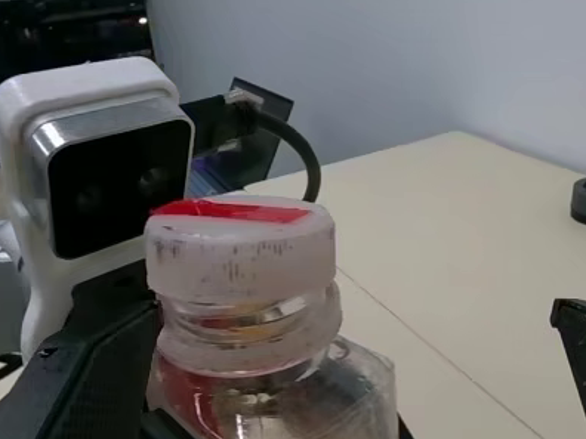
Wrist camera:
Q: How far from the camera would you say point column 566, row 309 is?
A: 9.8 cm
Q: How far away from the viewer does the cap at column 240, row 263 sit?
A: 10.1 cm
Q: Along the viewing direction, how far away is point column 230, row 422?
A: 11.5 cm
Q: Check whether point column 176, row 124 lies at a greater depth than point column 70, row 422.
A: yep
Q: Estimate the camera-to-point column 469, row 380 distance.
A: 40.2 cm
